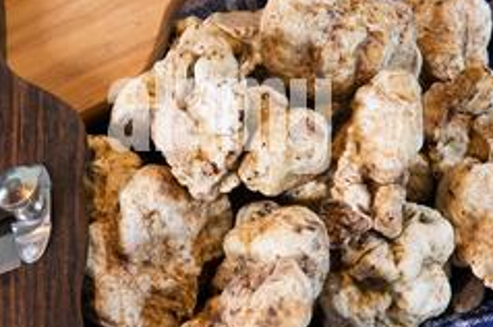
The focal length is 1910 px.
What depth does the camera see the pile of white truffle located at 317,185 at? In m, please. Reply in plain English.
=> 0.635 metres or so.
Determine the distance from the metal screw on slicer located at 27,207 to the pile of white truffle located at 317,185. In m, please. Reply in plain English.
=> 0.096 metres
